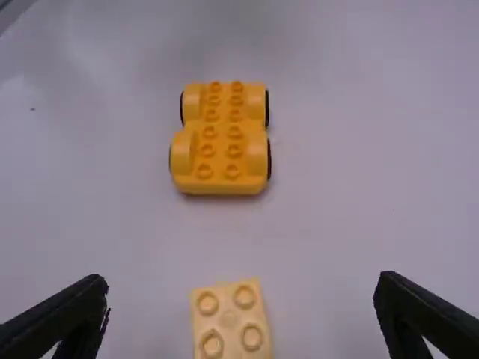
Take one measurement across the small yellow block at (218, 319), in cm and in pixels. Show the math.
True span ≈ 3.2 cm
Edge pixels: (191, 321), (267, 318)
Apparent span = √((267 − 191)² + (321 − 318)²) = 76 px
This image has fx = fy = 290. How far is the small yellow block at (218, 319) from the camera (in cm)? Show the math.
Depth = focal length × true span ÷ apparent span = 290 × 3.2 ÷ 76 = 12.2 cm
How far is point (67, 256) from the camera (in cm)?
16.1
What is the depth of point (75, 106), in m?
0.240
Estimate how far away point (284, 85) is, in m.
0.251
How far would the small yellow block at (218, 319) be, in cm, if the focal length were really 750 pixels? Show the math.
Depth = focal length × true span ÷ apparent span = 750 × 3.2 ÷ 76 = 31.6 cm
